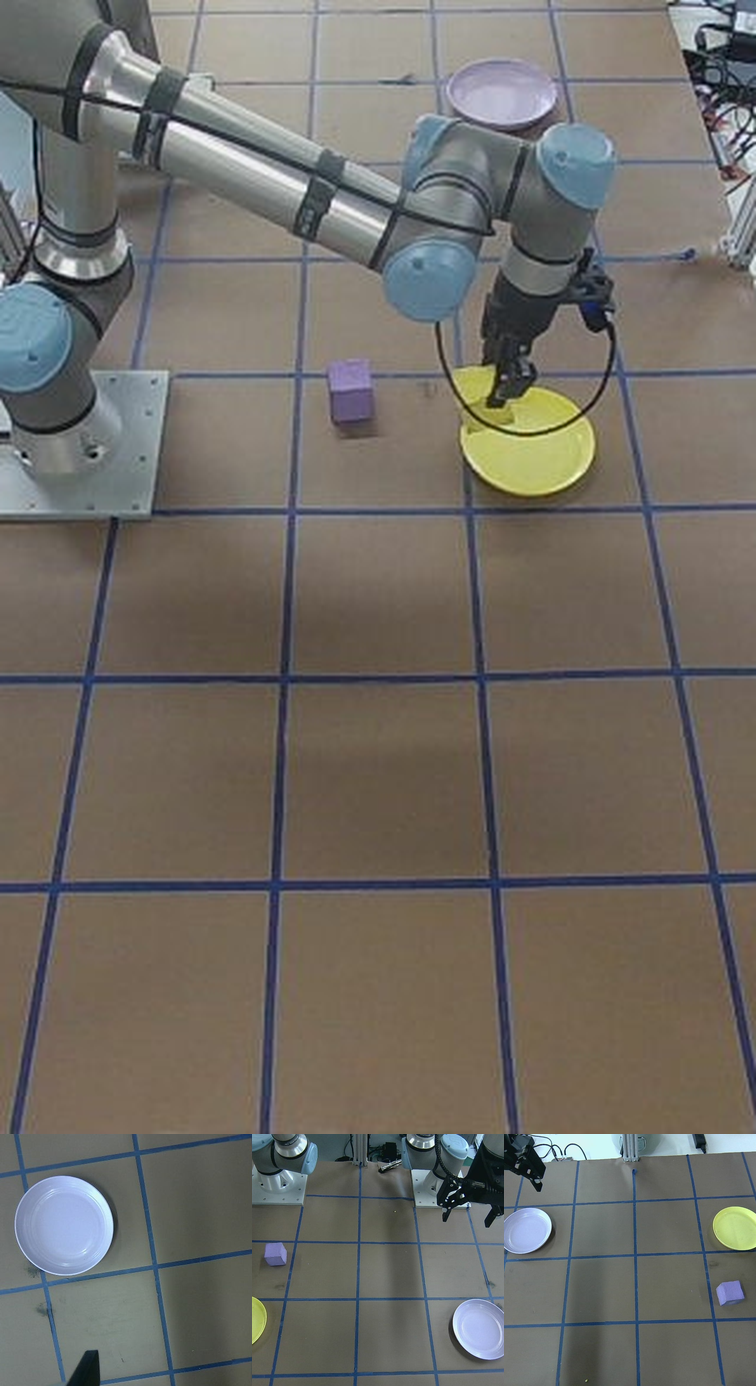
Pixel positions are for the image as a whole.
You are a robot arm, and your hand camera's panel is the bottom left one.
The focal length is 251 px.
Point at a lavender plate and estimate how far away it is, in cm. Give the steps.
Pixel: (64, 1224)
Endpoints: (63, 1175), (63, 1275)
Span in the image = 1275 - 1175 = 100 px
Physical span: about 19.8 cm
Distance = focal length * physical span / span in the image = 251 * 19.8 / 100 = 49.7 cm
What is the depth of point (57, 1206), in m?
0.517
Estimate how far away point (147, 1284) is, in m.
0.537
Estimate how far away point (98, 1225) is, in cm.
52.1
